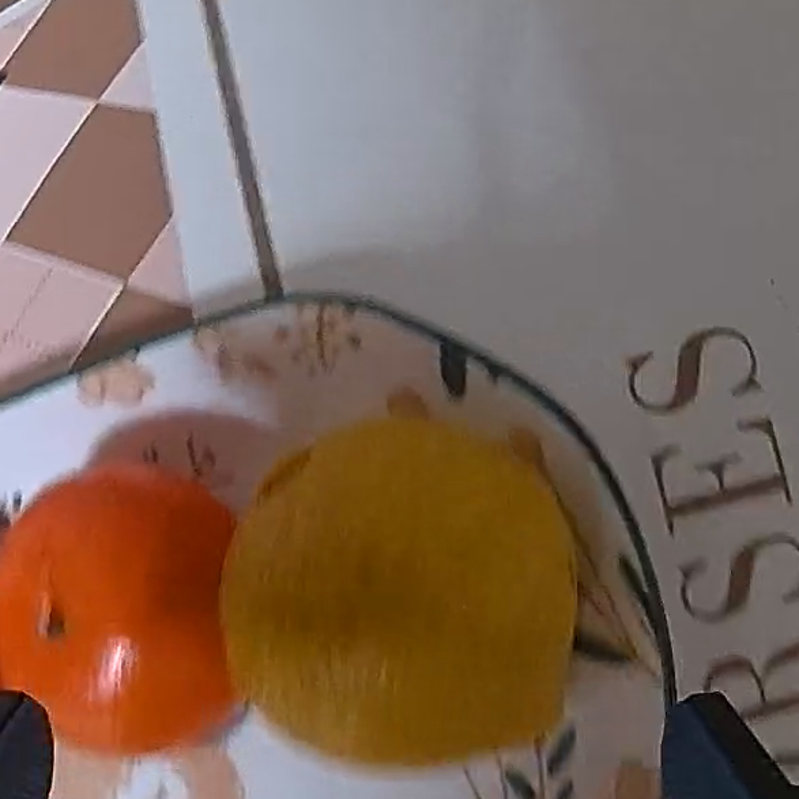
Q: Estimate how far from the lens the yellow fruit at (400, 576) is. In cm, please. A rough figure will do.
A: Roughly 12 cm.
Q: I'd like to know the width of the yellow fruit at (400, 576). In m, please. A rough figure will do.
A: Somewhere near 0.06 m.
